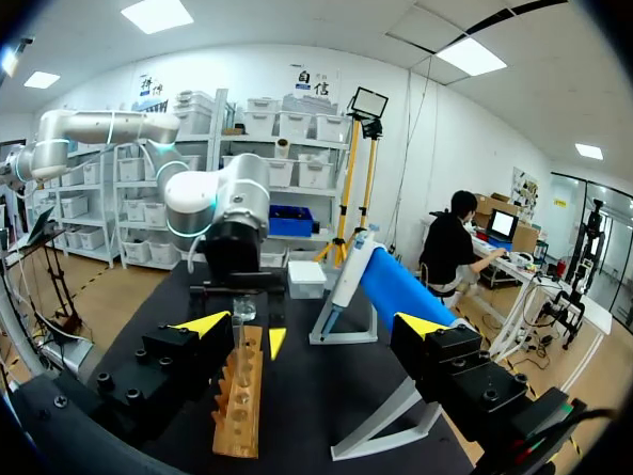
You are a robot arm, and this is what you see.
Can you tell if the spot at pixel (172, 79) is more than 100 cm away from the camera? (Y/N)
Y.
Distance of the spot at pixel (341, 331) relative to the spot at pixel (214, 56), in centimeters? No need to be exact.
Straight line: 291 cm.
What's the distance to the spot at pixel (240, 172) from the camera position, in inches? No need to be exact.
Close to 15 in.
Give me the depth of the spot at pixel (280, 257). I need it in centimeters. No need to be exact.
Roughly 208 cm.
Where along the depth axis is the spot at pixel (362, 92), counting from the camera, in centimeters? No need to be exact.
About 143 cm.
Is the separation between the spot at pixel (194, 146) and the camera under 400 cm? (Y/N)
Y.
